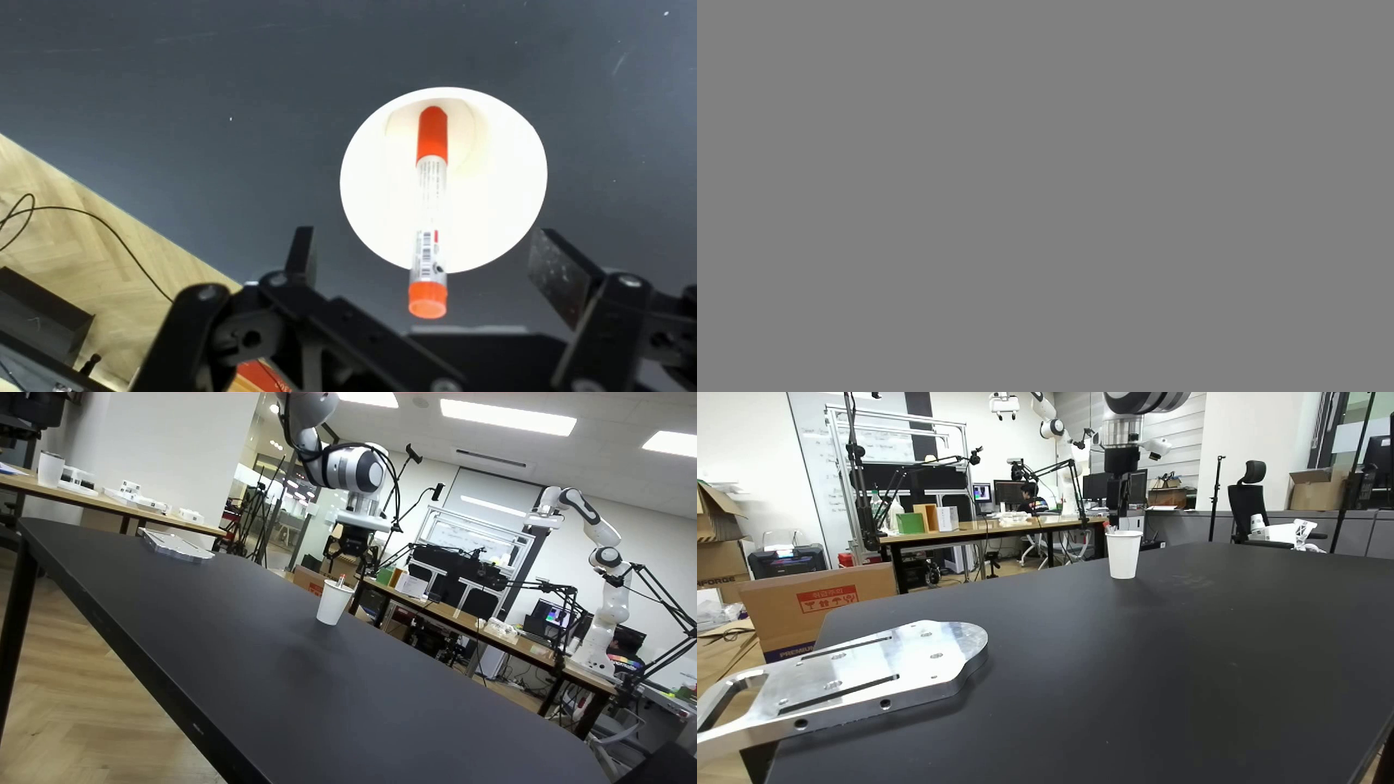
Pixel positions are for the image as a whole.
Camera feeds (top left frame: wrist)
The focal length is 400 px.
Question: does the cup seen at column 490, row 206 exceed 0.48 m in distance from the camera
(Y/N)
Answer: N

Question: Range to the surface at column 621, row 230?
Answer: Estimated at 0.286 m.

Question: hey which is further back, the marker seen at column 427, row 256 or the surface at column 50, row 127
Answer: The surface at column 50, row 127, it's more distant.

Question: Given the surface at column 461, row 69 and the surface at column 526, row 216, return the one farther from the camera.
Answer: The surface at column 461, row 69 is further away.

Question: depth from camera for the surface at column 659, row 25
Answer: Somewhere near 0.235 m.

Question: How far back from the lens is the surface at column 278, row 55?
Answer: Roughly 0.274 m.

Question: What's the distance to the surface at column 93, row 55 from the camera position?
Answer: Roughly 0.293 m from the viewpoint.

